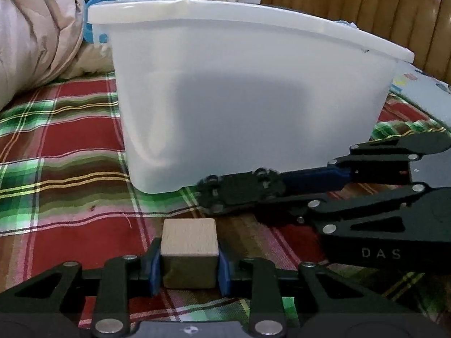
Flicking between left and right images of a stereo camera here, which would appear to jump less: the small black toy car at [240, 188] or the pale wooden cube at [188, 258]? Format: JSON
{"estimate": "the small black toy car"}
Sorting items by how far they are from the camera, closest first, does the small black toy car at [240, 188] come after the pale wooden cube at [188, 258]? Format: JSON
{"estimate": "yes"}
